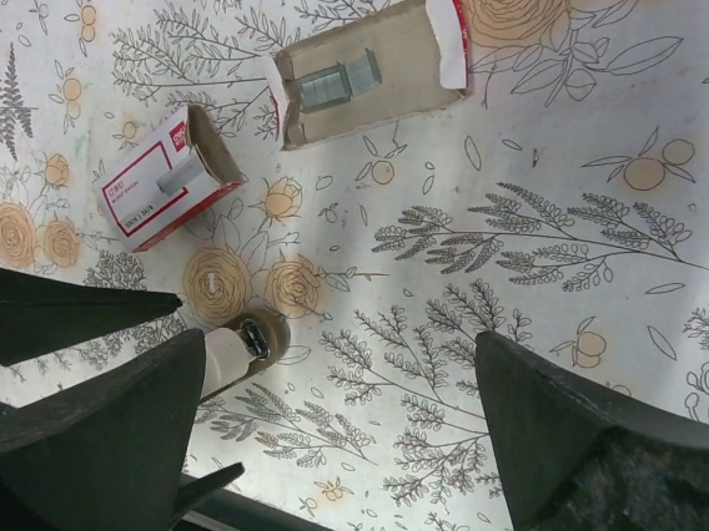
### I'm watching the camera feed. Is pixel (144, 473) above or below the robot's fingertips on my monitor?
In the frame, pixel (144, 473) is below the robot's fingertips.

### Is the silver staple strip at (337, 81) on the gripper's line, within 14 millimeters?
nope

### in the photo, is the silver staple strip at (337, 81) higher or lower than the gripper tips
The silver staple strip at (337, 81) is higher in the photo.

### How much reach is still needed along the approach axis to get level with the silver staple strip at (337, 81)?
Around 10.2 centimeters forward.

